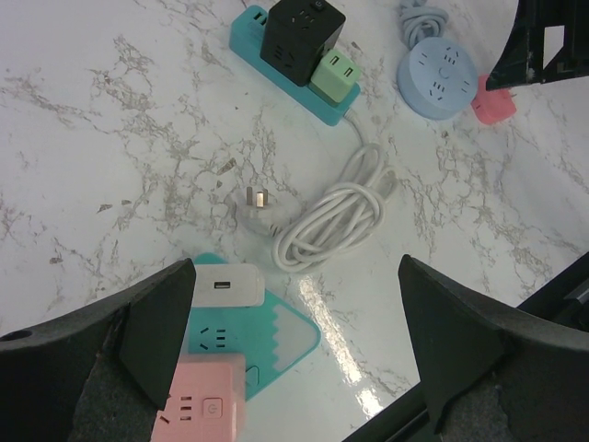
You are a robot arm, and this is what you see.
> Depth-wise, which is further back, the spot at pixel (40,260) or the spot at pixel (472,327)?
spot at pixel (40,260)
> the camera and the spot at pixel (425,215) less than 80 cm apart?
yes
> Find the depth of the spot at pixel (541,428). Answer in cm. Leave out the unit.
6.6
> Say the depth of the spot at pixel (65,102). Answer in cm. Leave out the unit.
36.0
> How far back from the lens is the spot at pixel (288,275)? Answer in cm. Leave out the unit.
37.4
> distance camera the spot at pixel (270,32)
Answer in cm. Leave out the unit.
35.0
